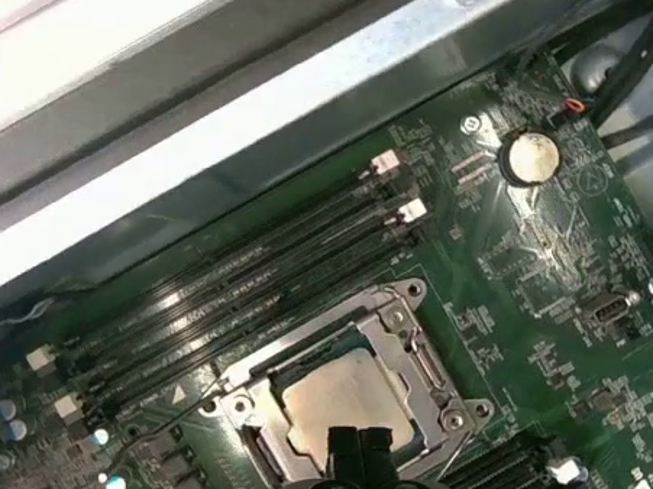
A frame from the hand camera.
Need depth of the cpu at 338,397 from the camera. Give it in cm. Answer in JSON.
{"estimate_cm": 22.2}

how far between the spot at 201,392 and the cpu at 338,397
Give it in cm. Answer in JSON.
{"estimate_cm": 5.4}

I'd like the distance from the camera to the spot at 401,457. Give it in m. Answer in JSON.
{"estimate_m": 0.224}

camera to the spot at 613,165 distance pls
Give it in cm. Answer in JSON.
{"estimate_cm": 23.2}

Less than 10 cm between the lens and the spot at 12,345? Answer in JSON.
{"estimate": false}

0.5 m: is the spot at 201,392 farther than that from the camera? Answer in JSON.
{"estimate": false}

